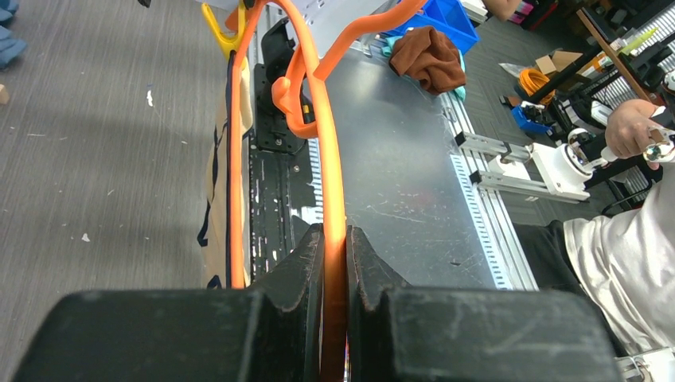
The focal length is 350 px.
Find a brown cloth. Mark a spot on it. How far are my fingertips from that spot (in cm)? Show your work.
Where the fingertips would meet: at (331, 234), depth ≈ 14.9 cm
Brown cloth: at (425, 53), depth ≈ 83.7 cm
Ahead = object depth - fingertip depth = 83.7 - 14.9 = 68.8 cm
Right of the fingertips ≈ 21.8 cm
Down from the fingertips ≈ -35.8 cm
Straight-line distance = √(ahead² + right² + down²) = √(68.8² + 21.8² + (-35.8)²) = 80.6 cm
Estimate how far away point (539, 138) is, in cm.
296.2
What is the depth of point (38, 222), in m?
0.383
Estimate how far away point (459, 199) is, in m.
0.734
